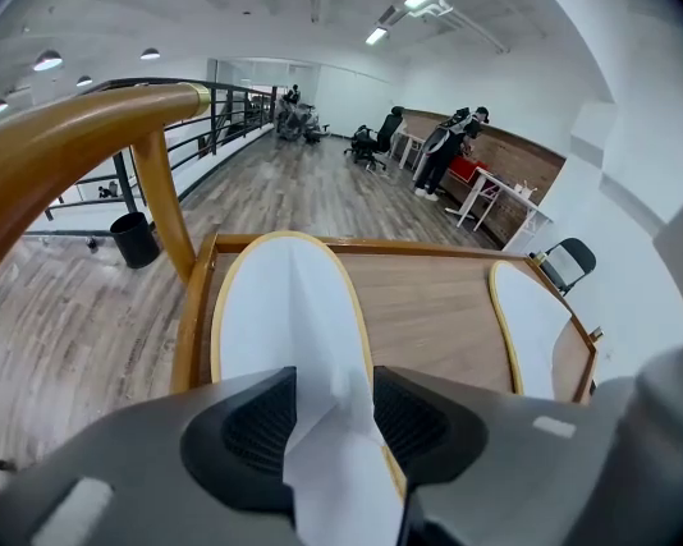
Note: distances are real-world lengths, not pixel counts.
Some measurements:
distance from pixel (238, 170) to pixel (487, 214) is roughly 3.4 m
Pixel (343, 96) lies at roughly 4.3 m from the camera.
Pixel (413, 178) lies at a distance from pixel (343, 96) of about 3.5 m.
